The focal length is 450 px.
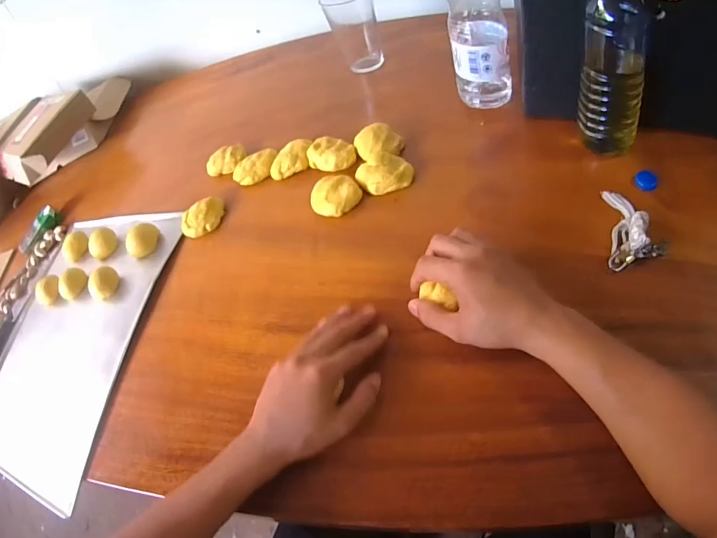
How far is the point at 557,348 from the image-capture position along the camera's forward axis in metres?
0.337

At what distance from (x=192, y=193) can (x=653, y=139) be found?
0.683 meters

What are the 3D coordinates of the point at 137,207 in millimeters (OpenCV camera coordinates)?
(-370, -111, 692)

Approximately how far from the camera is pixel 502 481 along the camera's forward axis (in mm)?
322

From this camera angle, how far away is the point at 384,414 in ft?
1.237

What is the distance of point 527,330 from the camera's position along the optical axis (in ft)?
1.148

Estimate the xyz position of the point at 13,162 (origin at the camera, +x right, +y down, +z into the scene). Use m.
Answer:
(-0.775, -0.266, 0.785)

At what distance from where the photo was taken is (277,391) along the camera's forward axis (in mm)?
371

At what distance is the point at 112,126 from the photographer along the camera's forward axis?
0.943m

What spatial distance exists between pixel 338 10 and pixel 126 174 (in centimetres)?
48.7

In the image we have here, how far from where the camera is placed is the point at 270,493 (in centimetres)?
36.4

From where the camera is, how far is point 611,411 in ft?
0.990

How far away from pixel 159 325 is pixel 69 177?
0.626 m

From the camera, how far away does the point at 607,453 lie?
314 mm

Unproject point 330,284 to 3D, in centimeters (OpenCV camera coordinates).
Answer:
(-3.0, 1.6, 48.5)

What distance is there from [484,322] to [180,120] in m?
0.726
